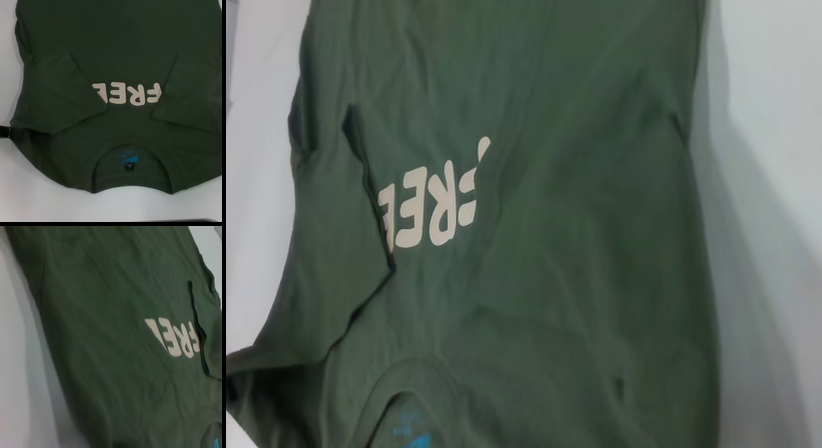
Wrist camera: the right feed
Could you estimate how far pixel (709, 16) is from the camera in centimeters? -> 25.2
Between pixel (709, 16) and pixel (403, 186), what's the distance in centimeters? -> 25.7
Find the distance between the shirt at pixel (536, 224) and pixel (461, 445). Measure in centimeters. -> 13.0
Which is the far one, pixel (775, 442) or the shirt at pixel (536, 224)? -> shirt at pixel (536, 224)
